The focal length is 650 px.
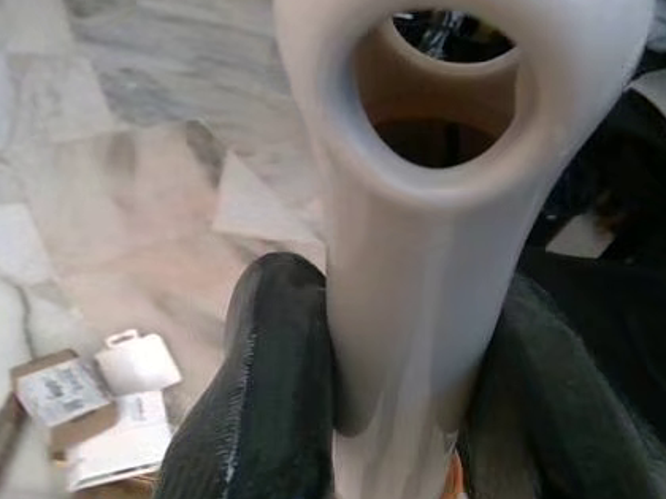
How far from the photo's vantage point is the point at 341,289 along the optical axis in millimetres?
72

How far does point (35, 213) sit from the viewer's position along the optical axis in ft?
3.695

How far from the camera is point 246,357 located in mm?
69

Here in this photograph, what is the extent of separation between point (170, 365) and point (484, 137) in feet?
3.186

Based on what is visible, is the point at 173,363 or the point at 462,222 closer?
the point at 462,222

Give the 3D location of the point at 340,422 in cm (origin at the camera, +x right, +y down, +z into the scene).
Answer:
(0.1, 2.3, 8.7)

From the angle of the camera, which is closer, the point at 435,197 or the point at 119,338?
the point at 435,197

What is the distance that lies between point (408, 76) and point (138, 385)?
37.24 inches

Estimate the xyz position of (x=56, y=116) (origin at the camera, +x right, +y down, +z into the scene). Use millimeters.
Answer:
(-556, -268, 1315)

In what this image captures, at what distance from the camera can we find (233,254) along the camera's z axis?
3.934 feet

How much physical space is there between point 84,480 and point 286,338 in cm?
84.6

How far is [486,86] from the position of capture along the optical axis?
0.218 feet

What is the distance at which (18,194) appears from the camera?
114.3 cm

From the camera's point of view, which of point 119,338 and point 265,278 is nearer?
point 265,278

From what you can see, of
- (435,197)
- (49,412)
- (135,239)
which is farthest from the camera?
(135,239)

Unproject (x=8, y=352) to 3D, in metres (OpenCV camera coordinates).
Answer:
(-0.468, 0.149, 0.938)

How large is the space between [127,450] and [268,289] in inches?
33.09

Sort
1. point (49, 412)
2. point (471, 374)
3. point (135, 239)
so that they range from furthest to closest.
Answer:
1. point (135, 239)
2. point (49, 412)
3. point (471, 374)

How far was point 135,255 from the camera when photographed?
1.127 metres

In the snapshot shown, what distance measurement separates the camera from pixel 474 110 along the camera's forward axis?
68mm

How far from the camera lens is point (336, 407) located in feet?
0.281

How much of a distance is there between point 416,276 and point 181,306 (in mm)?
1056

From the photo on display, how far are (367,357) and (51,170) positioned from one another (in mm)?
1257
